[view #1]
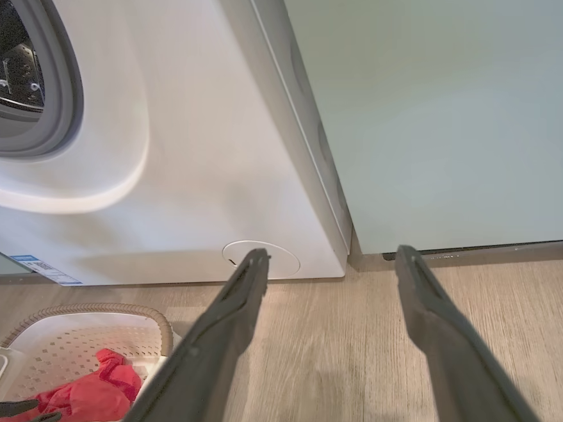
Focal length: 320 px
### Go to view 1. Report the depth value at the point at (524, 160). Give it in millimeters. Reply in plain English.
It's 247 mm away.

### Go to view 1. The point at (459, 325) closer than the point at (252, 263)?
Yep.

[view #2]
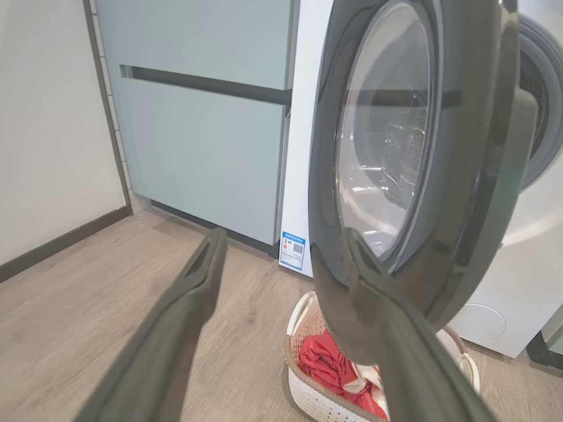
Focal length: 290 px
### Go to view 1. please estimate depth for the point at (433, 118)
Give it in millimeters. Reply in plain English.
Its depth is about 233 mm.

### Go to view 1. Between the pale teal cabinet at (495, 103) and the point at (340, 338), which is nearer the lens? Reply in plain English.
Closer: the pale teal cabinet at (495, 103)

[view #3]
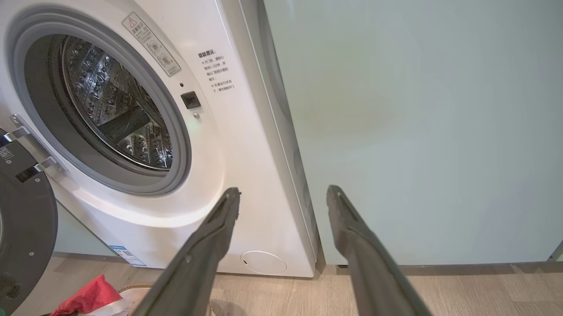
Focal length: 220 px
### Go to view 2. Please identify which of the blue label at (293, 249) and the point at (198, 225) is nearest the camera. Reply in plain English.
Pretty sure it's the blue label at (293, 249).

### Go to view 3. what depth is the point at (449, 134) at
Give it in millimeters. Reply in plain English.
Depth: 261 mm.

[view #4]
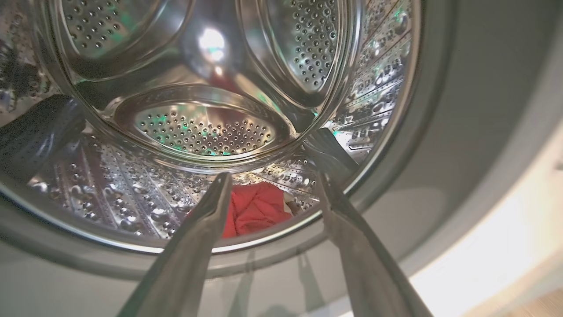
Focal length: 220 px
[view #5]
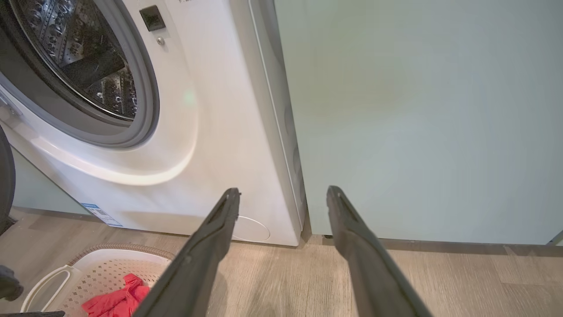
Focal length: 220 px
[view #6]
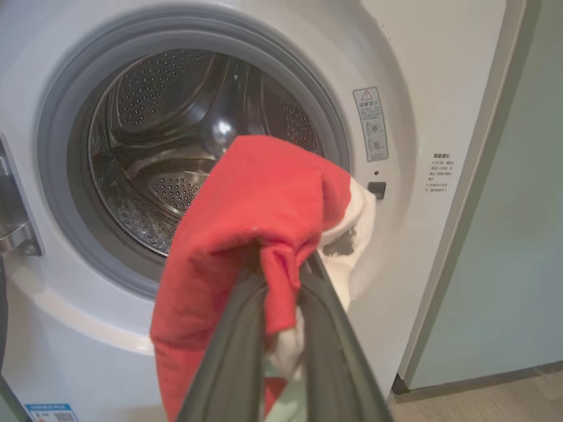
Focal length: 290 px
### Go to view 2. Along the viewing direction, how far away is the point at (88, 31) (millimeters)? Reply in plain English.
Roughly 750 mm.

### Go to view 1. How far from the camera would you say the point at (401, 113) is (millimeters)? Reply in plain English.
It's about 235 mm away.

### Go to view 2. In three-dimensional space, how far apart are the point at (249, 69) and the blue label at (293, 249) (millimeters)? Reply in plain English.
Roughly 453 mm.

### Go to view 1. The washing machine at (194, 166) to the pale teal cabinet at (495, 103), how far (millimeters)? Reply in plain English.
Roughly 271 mm.

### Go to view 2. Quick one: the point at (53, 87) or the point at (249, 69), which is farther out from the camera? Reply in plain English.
The point at (53, 87) is further.

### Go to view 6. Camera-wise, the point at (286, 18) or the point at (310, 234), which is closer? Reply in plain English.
Pretty sure it's the point at (310, 234).

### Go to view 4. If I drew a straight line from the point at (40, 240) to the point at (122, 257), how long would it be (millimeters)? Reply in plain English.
It's about 63 mm.

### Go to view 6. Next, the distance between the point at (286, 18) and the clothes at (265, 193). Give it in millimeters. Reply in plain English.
Somewhere around 234 mm.

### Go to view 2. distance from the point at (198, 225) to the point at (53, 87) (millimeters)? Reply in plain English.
approx 562 mm

